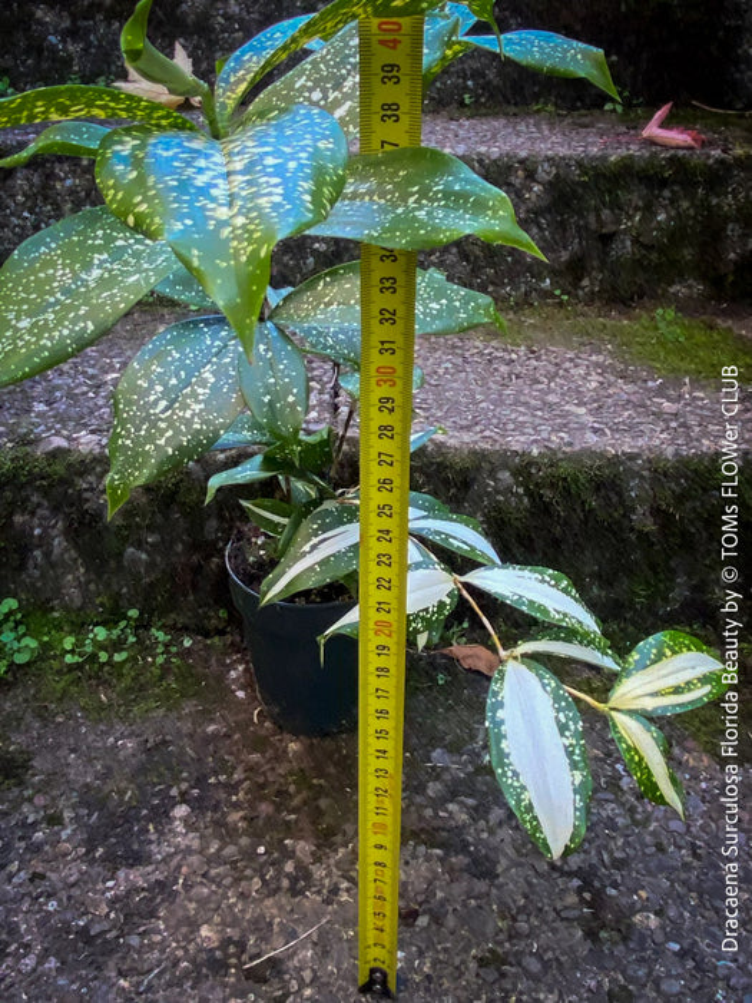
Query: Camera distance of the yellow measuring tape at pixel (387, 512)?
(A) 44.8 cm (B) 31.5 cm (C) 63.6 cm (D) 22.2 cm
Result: (A) 44.8 cm
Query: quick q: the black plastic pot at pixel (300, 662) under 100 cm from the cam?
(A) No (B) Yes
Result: (B) Yes
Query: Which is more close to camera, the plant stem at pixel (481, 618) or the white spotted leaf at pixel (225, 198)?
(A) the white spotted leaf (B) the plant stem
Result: (A) the white spotted leaf
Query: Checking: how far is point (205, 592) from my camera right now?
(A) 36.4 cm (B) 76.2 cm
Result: (B) 76.2 cm
